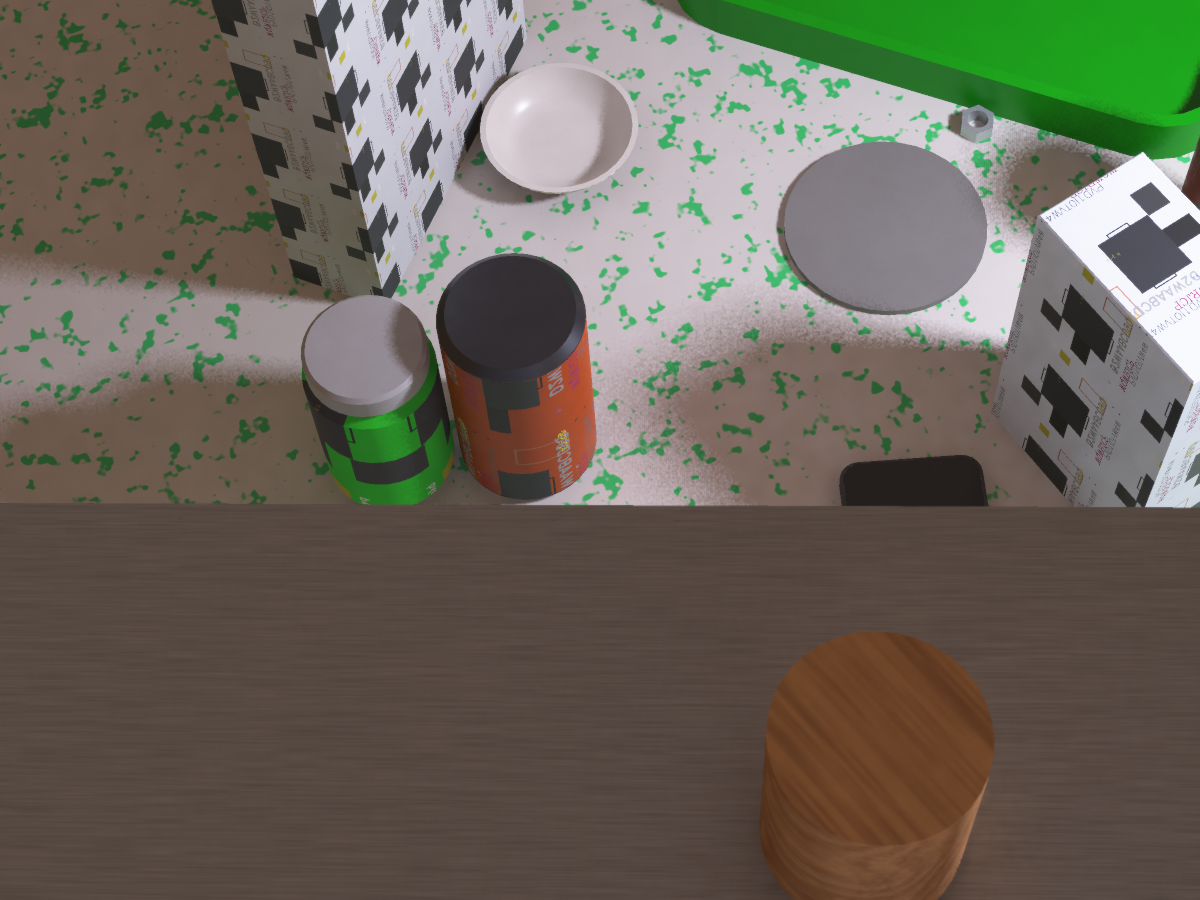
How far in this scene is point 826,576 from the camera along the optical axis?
517mm

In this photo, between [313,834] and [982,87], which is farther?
[982,87]

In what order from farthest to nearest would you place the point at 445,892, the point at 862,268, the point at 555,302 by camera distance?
the point at 862,268
the point at 555,302
the point at 445,892

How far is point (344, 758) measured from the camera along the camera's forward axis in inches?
19.73

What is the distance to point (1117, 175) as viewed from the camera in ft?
3.091

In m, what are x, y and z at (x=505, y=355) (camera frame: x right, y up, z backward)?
(-0.041, 0.041, -0.970)

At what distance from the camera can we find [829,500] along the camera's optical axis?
1067 millimetres

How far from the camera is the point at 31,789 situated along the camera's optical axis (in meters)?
0.501

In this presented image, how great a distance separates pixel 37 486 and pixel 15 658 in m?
0.590

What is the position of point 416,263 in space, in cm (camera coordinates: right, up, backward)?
(-9.3, 9.5, -113.9)

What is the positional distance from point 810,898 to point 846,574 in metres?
0.081

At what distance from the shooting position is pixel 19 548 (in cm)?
52.9

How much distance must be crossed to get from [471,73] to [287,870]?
70.3 cm

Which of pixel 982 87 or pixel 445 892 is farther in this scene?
pixel 982 87

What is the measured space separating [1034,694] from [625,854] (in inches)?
3.87

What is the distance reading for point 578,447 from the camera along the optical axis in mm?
1048

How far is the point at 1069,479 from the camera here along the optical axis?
1047 mm
